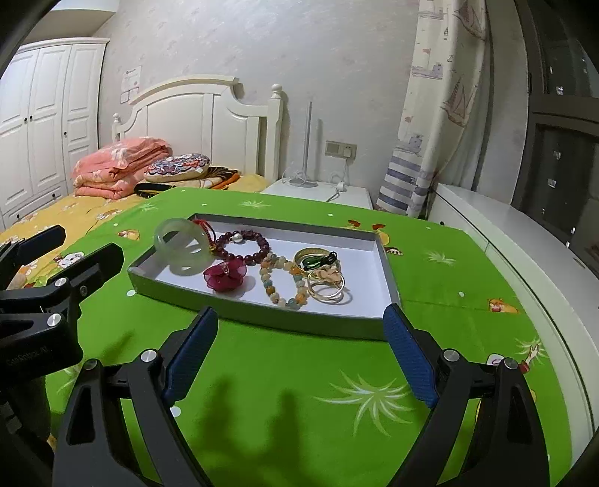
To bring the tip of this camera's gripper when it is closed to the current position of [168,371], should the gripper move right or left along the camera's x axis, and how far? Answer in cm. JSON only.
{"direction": "left", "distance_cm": 4.8}

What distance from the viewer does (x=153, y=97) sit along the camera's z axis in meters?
1.157

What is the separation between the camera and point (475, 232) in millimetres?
436

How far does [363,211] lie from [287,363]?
40.5 centimetres

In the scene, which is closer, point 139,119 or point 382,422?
point 382,422

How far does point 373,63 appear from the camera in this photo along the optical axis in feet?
3.037

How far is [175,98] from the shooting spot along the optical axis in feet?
3.791

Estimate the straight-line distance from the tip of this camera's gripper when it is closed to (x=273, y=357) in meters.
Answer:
0.080

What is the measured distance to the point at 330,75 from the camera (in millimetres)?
1011

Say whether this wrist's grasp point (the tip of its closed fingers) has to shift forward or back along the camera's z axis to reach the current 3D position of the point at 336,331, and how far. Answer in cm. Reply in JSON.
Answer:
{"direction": "forward", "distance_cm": 6.9}

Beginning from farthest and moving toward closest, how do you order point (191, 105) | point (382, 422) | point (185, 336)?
point (191, 105)
point (382, 422)
point (185, 336)

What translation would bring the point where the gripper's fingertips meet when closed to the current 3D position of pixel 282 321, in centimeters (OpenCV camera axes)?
(-1.8, 3.0, 6.9)

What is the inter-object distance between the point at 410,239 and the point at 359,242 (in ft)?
0.426

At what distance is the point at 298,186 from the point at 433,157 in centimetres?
71.5

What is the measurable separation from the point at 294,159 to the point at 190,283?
118.7 centimetres

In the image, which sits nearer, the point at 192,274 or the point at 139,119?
the point at 192,274

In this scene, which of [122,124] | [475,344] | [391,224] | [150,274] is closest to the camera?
[475,344]

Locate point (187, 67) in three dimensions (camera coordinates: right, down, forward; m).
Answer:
(-0.783, -1.237, 1.081)

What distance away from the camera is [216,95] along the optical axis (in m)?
1.125

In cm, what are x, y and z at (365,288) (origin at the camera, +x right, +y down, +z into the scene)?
(7.7, 4.9, 26.7)

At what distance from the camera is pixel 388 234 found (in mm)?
408

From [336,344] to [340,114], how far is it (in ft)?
4.096

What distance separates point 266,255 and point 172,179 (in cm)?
93.1

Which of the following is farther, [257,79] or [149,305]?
[257,79]

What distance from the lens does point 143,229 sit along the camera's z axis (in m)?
0.355

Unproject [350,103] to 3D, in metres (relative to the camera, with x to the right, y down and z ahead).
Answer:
(0.271, -0.791, 1.074)

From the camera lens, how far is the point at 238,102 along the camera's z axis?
113.4 cm
